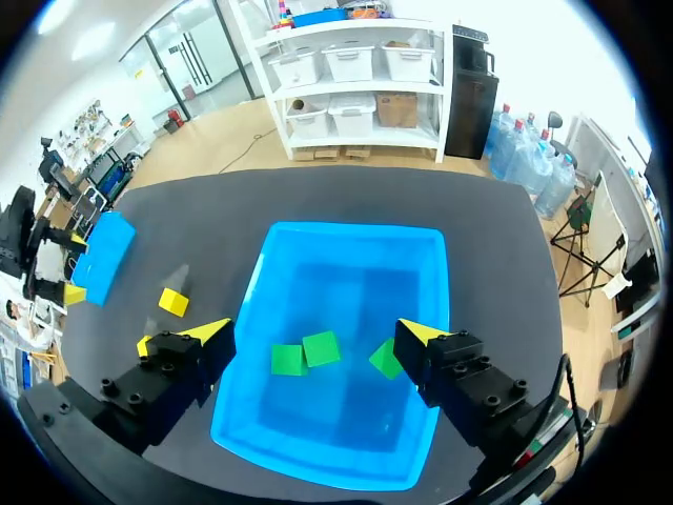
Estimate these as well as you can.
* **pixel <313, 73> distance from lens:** 1034 mm
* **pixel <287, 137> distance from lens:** 1460 mm
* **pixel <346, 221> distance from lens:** 301 mm
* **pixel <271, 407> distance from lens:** 187 mm
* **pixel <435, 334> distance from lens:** 86 mm
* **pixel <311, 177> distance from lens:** 365 mm
